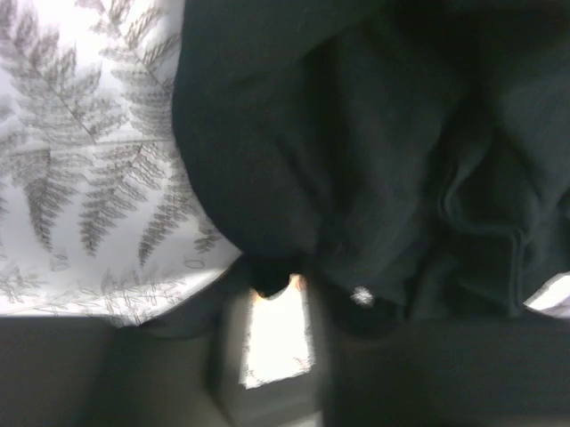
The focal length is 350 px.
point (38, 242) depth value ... 0.103 metres
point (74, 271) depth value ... 0.116 metres
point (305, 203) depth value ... 0.125 metres
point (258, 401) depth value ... 0.276 metres
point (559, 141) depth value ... 0.111 metres
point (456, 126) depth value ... 0.118 metres
